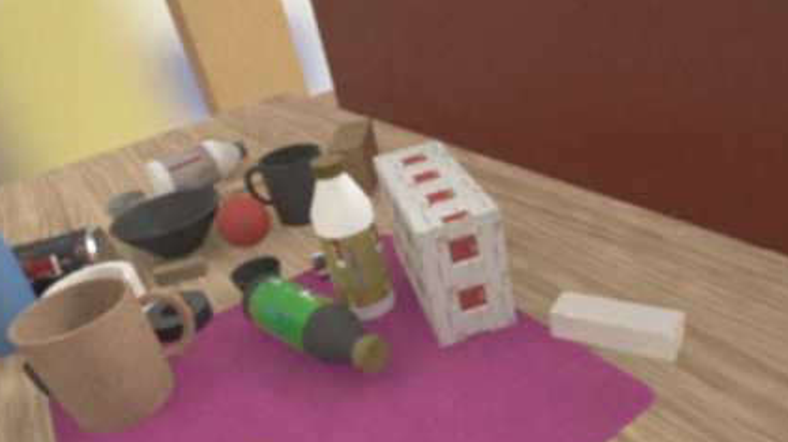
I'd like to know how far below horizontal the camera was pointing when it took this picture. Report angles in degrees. 26
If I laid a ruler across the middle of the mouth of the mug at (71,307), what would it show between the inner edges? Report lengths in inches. 3.4
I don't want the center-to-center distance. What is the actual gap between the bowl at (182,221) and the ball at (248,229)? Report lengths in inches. 0.3
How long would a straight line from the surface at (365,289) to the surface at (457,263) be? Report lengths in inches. 4.7
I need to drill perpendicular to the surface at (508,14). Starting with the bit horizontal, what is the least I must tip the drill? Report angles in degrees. 0
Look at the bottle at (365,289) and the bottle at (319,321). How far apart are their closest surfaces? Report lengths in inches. 0.6
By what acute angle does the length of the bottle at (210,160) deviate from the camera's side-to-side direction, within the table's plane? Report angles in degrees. 38
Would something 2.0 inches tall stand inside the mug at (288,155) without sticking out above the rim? yes
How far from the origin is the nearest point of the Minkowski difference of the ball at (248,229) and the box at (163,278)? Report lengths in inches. 1.3
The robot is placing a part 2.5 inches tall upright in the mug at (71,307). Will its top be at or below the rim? yes
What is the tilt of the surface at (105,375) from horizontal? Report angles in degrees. 87
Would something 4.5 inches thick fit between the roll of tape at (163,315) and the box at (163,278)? no
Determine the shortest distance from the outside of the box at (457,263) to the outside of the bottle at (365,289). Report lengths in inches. 0.8
